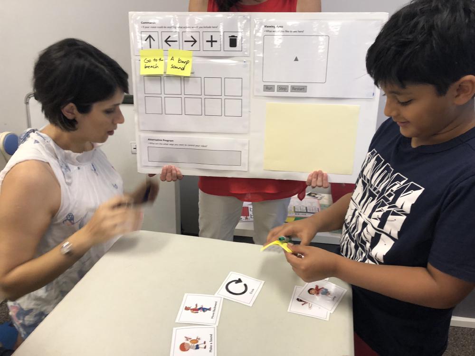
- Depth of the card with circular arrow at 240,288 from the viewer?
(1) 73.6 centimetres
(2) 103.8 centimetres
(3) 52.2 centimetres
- 2
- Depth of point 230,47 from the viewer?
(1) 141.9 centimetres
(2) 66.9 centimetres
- 1
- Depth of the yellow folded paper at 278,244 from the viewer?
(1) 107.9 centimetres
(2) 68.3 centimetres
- 1
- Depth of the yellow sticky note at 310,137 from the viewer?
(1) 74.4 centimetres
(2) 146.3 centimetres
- 2
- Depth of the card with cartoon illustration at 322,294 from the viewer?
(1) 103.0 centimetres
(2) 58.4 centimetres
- 1
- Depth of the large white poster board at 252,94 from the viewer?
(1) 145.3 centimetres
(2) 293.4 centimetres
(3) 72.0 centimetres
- 1
